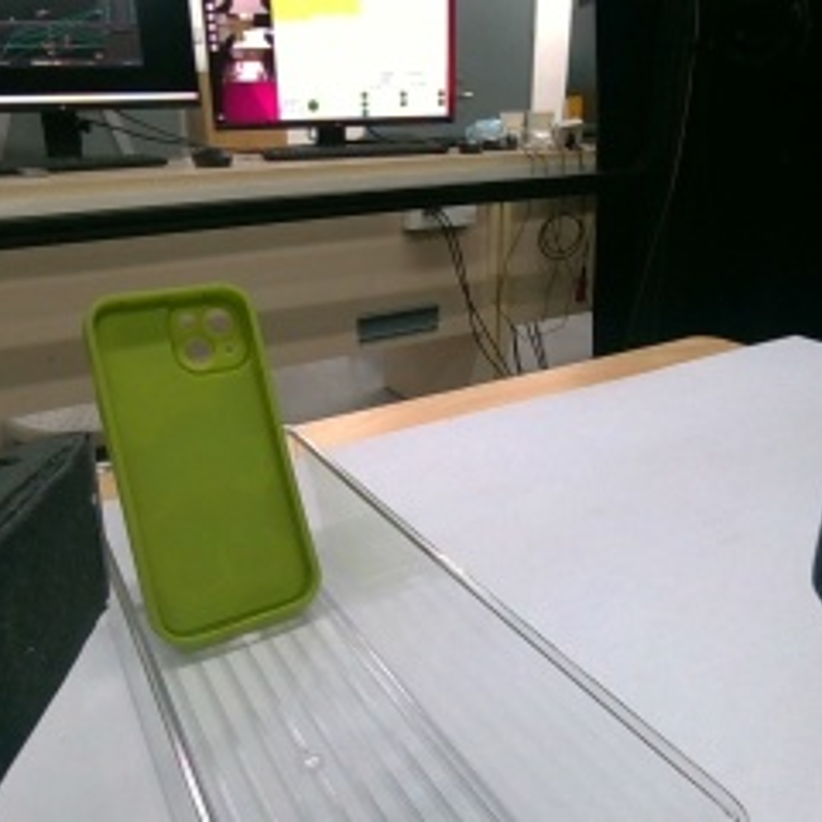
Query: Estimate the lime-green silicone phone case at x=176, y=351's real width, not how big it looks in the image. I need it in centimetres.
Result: 7.4
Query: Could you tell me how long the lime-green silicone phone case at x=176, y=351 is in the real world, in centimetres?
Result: 15.5
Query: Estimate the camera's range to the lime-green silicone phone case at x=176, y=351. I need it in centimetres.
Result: 33.8
